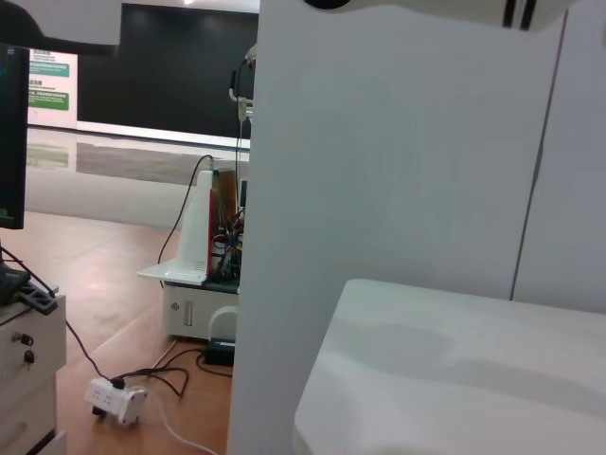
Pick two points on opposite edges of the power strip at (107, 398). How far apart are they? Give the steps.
Real size ~ 15.6 cm
Endpoints: (87, 392), (141, 410)
Size in pixels = sqrt((141 - 87)**2 + (410 - 392)**2) = 57 px
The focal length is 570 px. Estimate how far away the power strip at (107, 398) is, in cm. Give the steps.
Distance = focal length * real size / size in pixels = 570 * 15.6 / 57 = 156.0 cm
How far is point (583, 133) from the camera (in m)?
0.70
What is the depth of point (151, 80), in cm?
479.9
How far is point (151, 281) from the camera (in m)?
2.66
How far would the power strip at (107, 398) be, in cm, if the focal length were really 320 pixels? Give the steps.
Distance = focal length * real size / size in pixels = 320 * 15.6 / 57 = 87.6 cm
